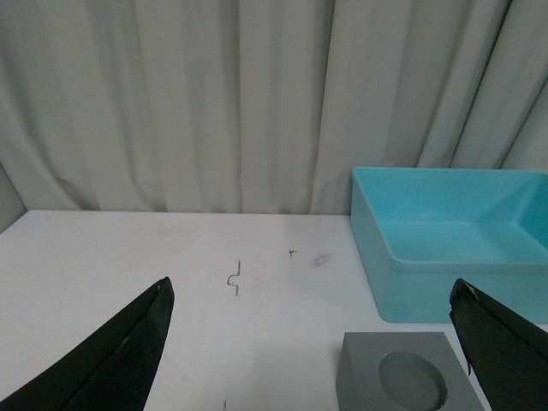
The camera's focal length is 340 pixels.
* **the spot at x=37, y=286 depth from viewpoint (cm):** 46.0
* **round-recess cube position in the image:** x=403, y=377
* **3D distance between the spot at x=105, y=135 and the spot at x=238, y=245 (cm):** 26.2
